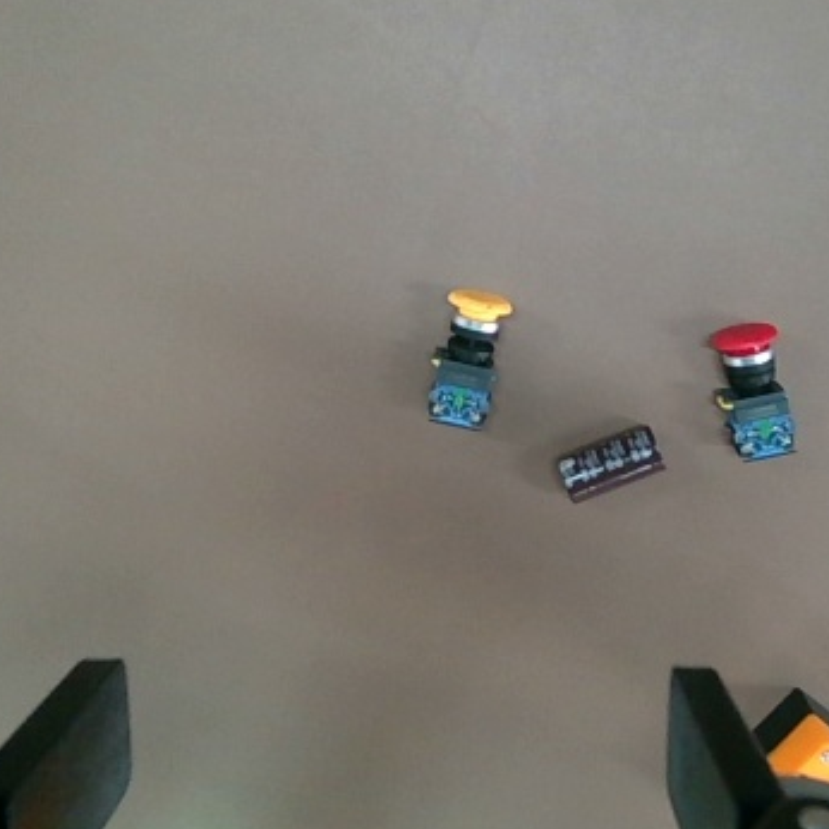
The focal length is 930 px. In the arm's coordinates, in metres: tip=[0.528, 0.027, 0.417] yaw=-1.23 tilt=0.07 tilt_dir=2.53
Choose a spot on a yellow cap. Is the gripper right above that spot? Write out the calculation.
Yellow cap: at (475, 303)
Spot straight below the gripper: (483, 347)
Offset right in the image ≈ -0.004 m
Offset up in the image ≈ 0.028 m
Image right, in the arm's axes = (cos(yaw), sin(yaw)) = (cos(-1.23), sin(-1.23)) = (0.334, -0.942)
Image up, in the arm's axes = (-sin(yaw), cos(yaw)) = (0.942, 0.334)
Move = offset right * image right + offset up * image up = -0.004 * (0.334, -0.942) + 0.028 * (0.942, 0.334) = (0.025, 0.013) m
New position = tip + move = (0.528, 0.027) + (0.025, 0.013) = (0.553, 0.040) m
Distance to move = sqrt(0.025^2 + 0.013^2) = 0.028 m
Lined up (within 0.02 m)? 0.028 >= 0.02, so no
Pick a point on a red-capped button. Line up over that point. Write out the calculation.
Red-capped button: at (746, 339)
Spot straight below the gripper: (483, 347)
Offset right in the image ≈ 0.154 m
Offset up in the image ≈ 0.005 m
Image right, in the arm's axes = (cos(yaw), sin(yaw)) = (cos(-1.23), sin(-1.23)) = (0.334, -0.942)
Image up, in the arm's axes = (-sin(yaw), cos(yaw)) = (0.942, 0.334)
Move = offset right * image right + offset up * image up = 0.154 * (0.334, -0.942) + 0.005 * (0.942, 0.334) = (0.056, -0.143) m
New position = tip + move = (0.528, 0.027) + (0.056, -0.143) = (0.584, -0.116) m
Distance to move = sqrt(0.056^2 + (-0.143)^2) = 0.154 m
Lined up to begin with (within 0.02 m)? 0.154 >= 0.02, so no
